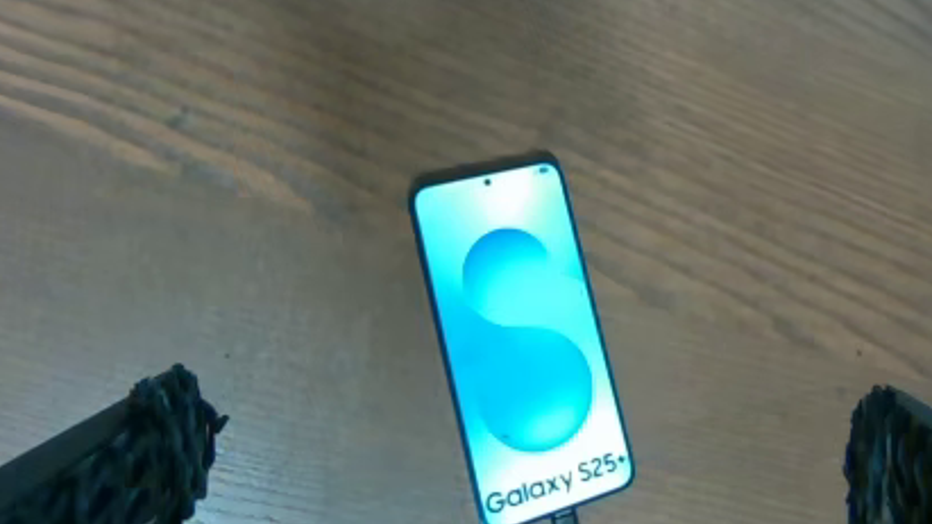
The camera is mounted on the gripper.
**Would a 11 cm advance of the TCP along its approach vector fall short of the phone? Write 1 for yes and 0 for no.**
1

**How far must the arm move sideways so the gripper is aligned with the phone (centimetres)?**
About 0.4 cm to the left.

